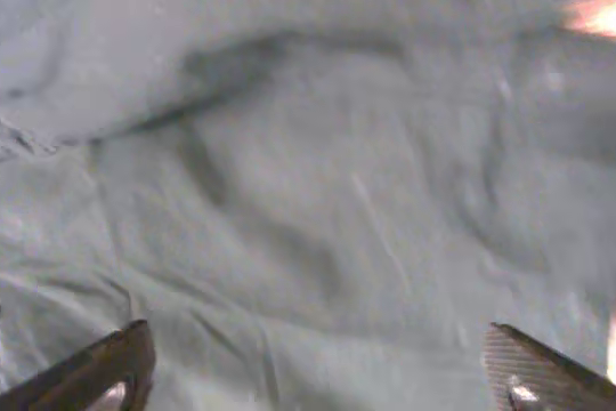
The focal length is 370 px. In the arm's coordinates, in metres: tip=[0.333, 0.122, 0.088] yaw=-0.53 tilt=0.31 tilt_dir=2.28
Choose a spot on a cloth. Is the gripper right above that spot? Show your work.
Cloth: pixel (330, 206)
Where the gripper would land: (385, 212)
Offset right in the image: about -0.029 m
Offset up in the image: about 0.000 m
Image right, in the arm's axes = (cos(yaw), sin(yaw)) = (cos(-0.53), sin(-0.53)) = (0.863, -0.506)
Image up, in the arm's axes = (-sin(yaw), cos(yaw)) = (0.506, 0.863)
Move = offset right * image right + offset up * image up = -0.029 * (0.863, -0.506) + 0.000 * (0.506, 0.863) = (-0.025, 0.015) m
Target = tip + move = (0.333, 0.122) + (-0.025, 0.015) = (0.308, 0.137) m
Distance to move = sqrt((-0.025)^2 + 0.015^2) = 0.029 m
Lined up (within 0.02 m)? 0.029 >= 0.02, so no
